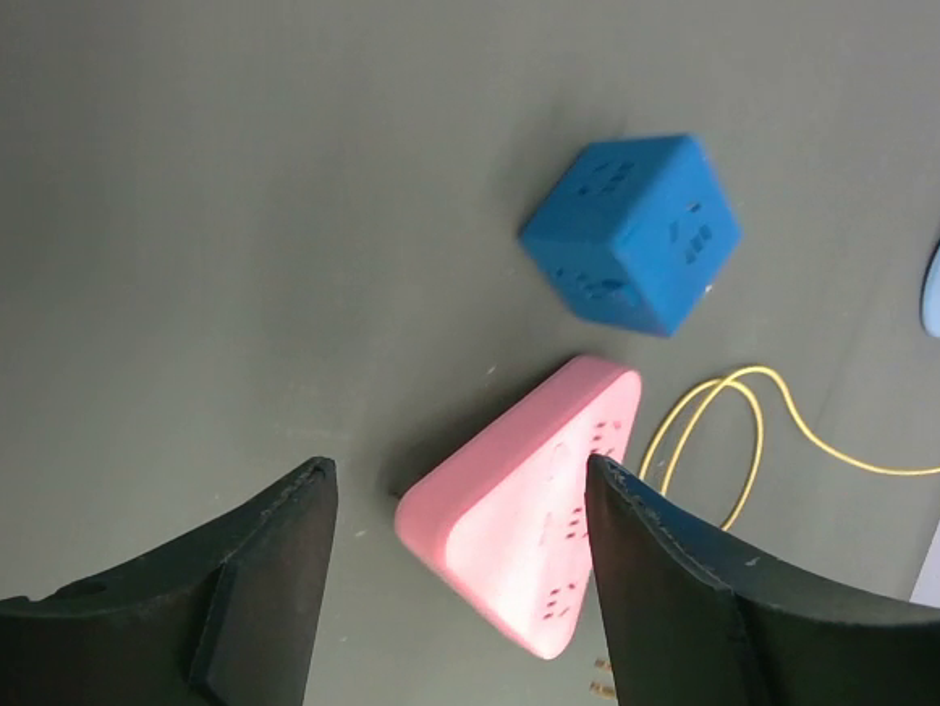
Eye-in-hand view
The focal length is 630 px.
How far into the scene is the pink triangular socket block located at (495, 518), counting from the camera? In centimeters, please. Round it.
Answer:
Roughly 25 centimeters.
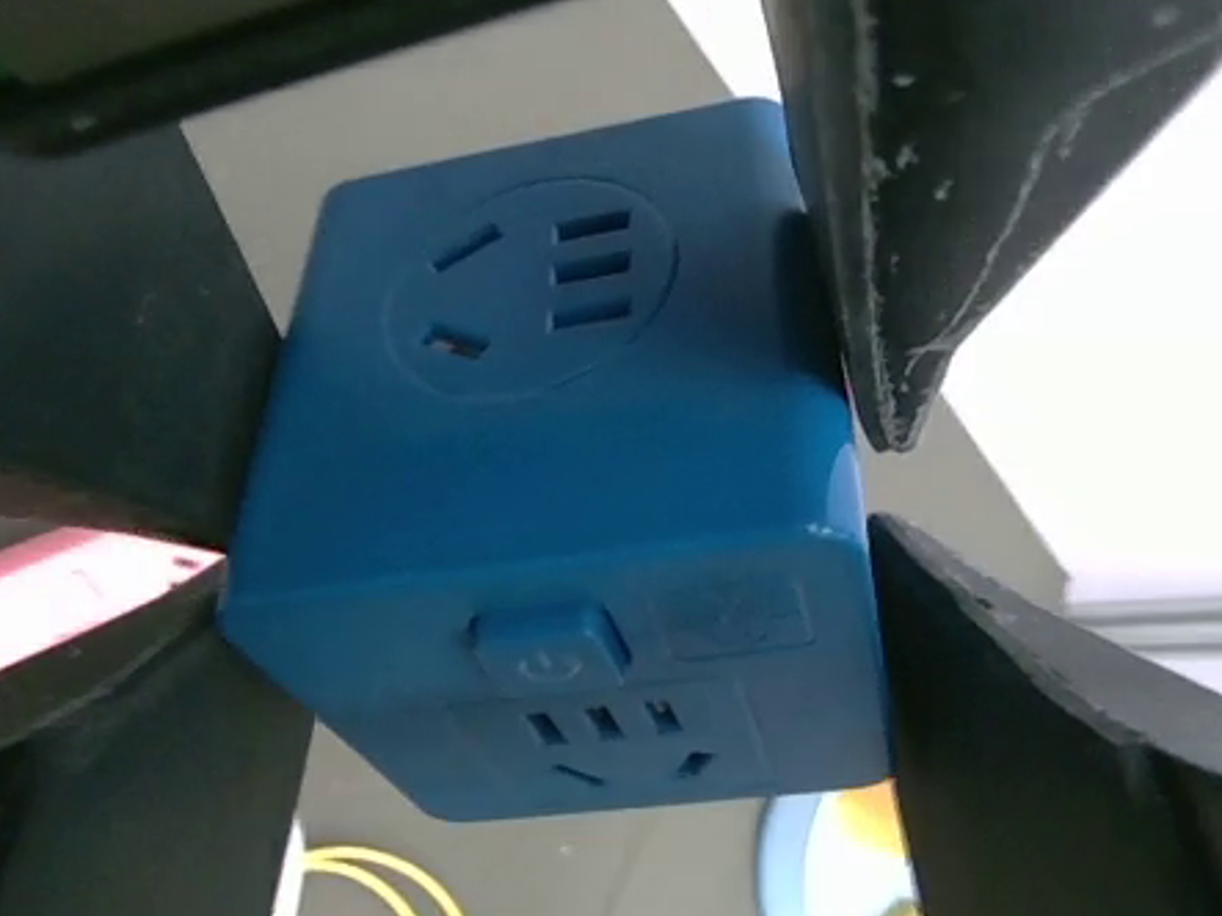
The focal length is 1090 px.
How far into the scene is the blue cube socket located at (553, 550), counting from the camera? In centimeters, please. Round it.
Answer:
Roughly 9 centimeters.
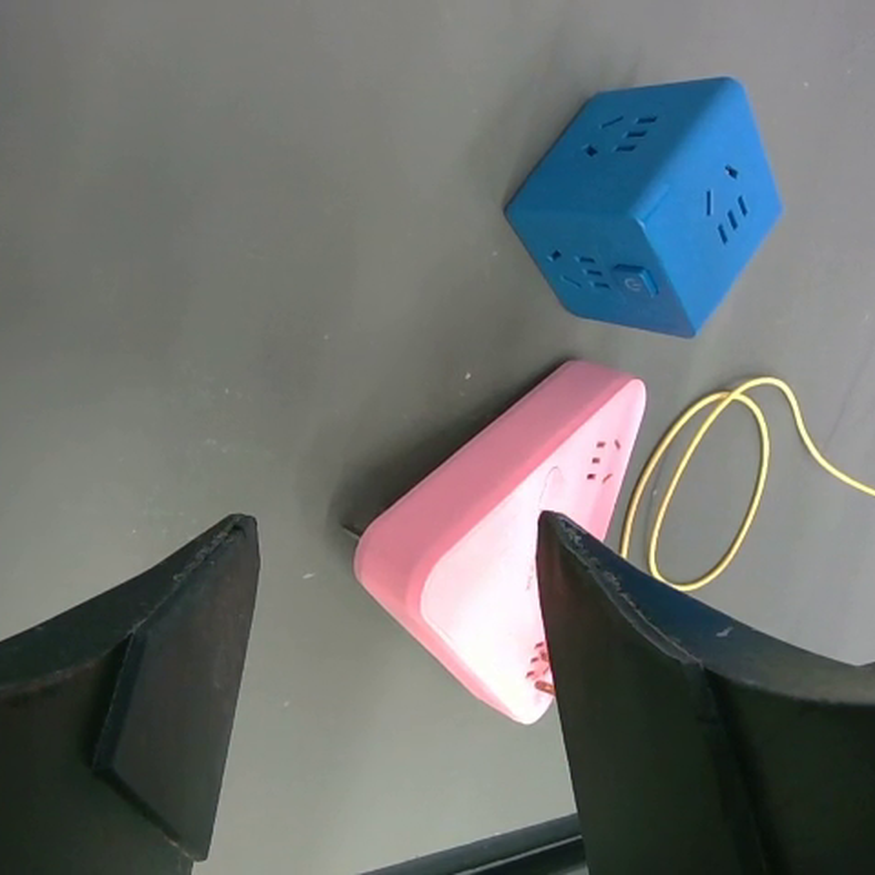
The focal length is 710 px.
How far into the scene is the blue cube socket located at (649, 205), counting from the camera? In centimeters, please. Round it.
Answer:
Roughly 21 centimeters.
